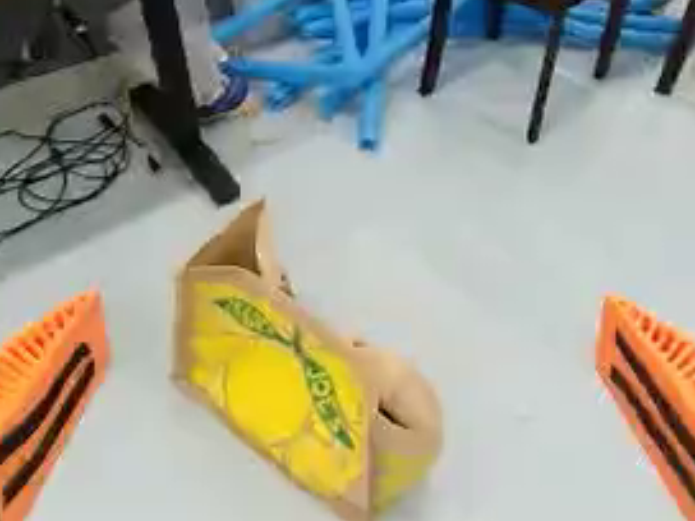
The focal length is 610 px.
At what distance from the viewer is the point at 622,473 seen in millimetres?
1031

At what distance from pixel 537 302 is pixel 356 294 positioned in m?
0.370

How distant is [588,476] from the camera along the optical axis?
3.386 feet

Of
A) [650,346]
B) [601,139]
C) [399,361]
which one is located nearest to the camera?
[650,346]

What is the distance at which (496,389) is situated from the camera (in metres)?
1.132

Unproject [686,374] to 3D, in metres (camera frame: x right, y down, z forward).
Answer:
(0.070, 0.023, 0.130)

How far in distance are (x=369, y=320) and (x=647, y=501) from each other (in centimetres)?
55.1

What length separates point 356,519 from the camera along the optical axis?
965 millimetres

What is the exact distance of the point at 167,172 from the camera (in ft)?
5.033

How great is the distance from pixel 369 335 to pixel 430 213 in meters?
0.372

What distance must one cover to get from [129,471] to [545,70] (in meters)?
1.252

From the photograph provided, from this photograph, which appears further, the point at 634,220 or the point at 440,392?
the point at 634,220

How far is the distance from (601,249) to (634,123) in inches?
20.91

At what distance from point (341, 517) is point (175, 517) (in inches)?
10.03

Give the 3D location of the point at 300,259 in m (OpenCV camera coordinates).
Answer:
(-0.104, -0.006, 1.341)

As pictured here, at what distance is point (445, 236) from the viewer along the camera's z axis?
138.2cm

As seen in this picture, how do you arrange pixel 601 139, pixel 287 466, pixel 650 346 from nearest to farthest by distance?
pixel 650 346 < pixel 287 466 < pixel 601 139

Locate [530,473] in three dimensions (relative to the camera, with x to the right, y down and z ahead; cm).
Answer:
(29.5, 34.1, 103.5)

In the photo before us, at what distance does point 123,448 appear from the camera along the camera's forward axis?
1.066 metres

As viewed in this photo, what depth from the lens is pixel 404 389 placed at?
0.831m

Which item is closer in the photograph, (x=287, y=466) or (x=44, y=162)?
(x=287, y=466)

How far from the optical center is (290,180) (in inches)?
59.46
